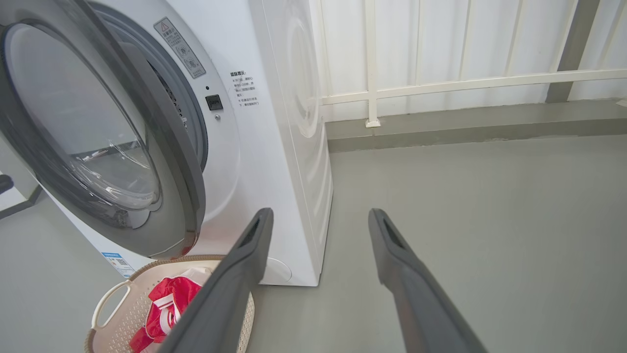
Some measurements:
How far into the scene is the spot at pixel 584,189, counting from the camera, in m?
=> 0.721 m
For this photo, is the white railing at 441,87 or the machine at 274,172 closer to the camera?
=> the machine
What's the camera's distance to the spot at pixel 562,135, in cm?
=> 101.9 cm
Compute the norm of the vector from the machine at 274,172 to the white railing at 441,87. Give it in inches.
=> 42.1 in
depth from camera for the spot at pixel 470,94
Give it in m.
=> 1.236 m
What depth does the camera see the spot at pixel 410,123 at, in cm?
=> 122.7 cm
